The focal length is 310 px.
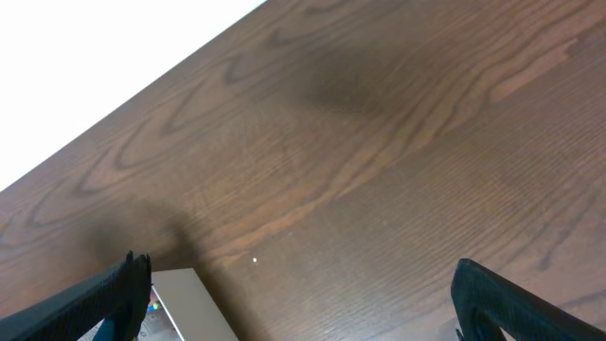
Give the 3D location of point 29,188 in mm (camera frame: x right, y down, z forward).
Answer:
(-511, 36, 575)

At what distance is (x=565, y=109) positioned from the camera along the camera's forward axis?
35.2 cm

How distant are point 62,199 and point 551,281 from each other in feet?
2.381

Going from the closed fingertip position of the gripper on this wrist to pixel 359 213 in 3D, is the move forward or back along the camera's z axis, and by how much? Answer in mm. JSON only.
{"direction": "forward", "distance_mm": 296}

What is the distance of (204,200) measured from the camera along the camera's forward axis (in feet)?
1.507

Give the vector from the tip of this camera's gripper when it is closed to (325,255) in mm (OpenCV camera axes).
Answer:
(32, 75, 296)

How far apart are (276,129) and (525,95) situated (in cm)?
32.1

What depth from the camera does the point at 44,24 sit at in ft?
1.368

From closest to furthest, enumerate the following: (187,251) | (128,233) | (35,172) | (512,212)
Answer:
(512,212) → (187,251) → (128,233) → (35,172)

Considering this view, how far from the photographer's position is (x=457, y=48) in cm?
40.6

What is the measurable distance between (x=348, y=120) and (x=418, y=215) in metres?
0.154

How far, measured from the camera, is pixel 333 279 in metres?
0.381

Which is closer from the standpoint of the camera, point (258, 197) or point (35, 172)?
point (258, 197)

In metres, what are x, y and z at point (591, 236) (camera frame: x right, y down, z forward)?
(0.304, 0.070, 0.318)

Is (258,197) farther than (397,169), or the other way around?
(258,197)

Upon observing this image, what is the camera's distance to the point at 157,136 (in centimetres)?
51.5

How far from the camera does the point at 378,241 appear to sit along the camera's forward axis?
0.377m

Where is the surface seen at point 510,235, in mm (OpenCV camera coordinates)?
(234, 74, 339)

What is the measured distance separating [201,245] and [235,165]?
0.126 metres

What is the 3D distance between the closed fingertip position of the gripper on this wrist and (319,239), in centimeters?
30.9

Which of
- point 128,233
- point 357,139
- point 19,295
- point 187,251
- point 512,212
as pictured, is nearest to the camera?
point 512,212

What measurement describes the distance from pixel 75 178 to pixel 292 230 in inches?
16.58

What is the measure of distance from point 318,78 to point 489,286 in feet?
1.350

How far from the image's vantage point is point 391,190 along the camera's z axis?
386mm

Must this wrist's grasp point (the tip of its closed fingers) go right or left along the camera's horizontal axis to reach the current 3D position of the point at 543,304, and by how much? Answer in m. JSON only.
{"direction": "right", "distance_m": 0.054}

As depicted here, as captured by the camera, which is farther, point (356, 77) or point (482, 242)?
point (356, 77)

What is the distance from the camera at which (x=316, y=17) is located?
1.581 ft
